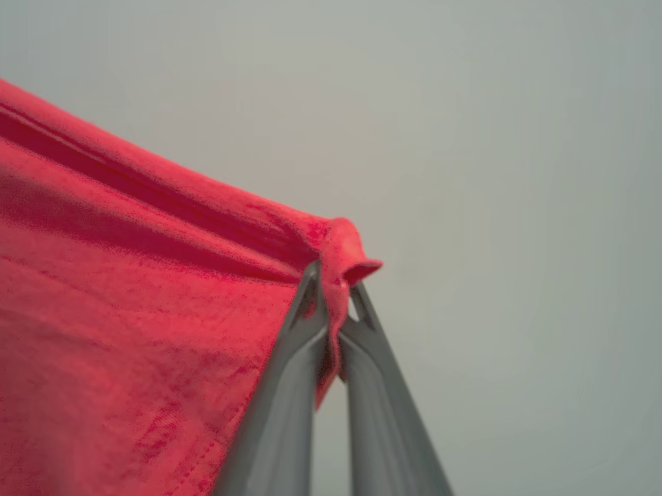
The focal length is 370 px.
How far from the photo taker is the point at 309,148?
365mm

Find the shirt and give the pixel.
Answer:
(24,307)

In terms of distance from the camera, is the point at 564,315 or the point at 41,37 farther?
the point at 41,37

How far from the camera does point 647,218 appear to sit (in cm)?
26.9

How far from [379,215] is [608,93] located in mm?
194

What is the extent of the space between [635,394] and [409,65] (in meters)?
0.351

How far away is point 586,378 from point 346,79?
34.4 cm

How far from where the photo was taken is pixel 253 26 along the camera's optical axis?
0.350 meters

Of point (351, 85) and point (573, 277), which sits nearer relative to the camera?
point (573, 277)

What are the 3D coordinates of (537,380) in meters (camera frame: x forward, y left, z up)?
(0.339, -0.185, -0.119)

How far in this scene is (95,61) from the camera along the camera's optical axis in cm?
37.7

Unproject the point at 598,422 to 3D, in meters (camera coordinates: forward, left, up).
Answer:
(0.346, -0.246, -0.161)

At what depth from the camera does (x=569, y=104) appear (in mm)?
277

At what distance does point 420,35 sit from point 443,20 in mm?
23

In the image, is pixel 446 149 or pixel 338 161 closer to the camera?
pixel 446 149

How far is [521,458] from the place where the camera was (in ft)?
1.246

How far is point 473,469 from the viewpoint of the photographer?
39.7 centimetres

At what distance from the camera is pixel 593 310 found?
0.995 feet
